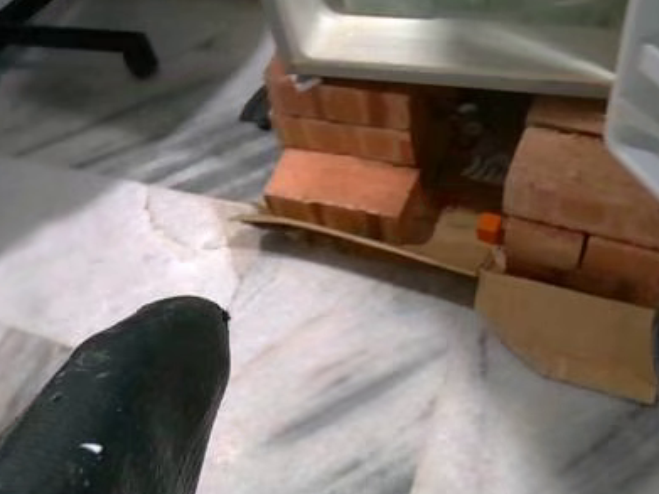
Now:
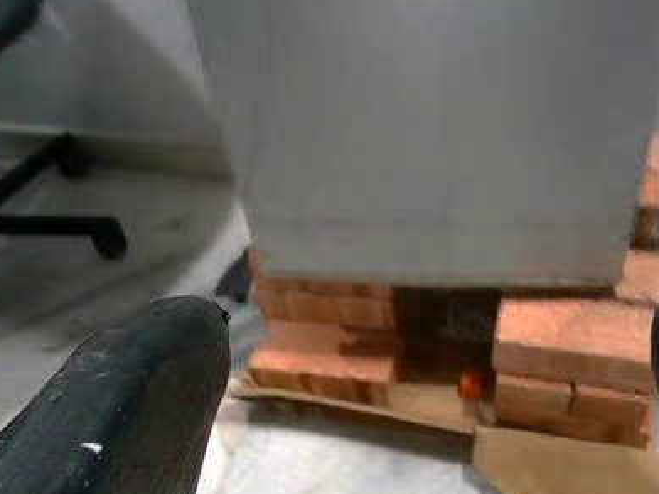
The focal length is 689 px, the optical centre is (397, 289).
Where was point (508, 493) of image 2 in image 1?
[507, 339]
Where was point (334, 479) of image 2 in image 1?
[338, 310]
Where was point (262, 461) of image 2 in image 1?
[269, 287]
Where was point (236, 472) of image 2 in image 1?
[244, 296]
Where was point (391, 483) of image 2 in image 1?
[393, 318]
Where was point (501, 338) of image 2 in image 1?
[514, 179]
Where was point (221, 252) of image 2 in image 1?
[249, 76]
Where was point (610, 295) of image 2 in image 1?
hidden
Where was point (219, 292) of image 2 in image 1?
[244, 119]
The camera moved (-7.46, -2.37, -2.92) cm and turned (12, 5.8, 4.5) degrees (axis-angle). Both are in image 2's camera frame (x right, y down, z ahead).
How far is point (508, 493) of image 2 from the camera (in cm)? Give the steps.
Same point in image 1: (507, 339)
Lens distortion: small
Without the rotation = (507, 339) rotated by (-12, -5.8, -4.5) degrees = (448, 481)
Parallax in x = 448 − 508 = -60 px
Pixels from centre = 448 − 397 = 51 px
Depth = (focal length × move right − pixels from centre × move ahead) ÷ parallax = (689 × (-7.46) − 51 × (-2.92)) ÷ (-60) = (-5139.94 − (-148.92)) ÷ (-60) = -4991.02 ÷ (-60) = 83.2 cm
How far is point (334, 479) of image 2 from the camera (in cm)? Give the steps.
Same point in image 1: (338, 310)
Lens distortion: small
Without the rotation = (338, 310) rotated by (-12, -5.8, -4.5) degrees = (272, 467)
Parallax in x = 272 − 334 = -62 px
Pixels from centre = 272 − 397 = -125 px
Depth = (focal length × move right − pixels from centre × move ahead) ÷ parallax = (689 × (-7.46) − (-125) × (-2.92)) ÷ (-62) = (-5139.94 − 365) ÷ (-62) = -5504.94 ÷ (-62) = 88.8 cm
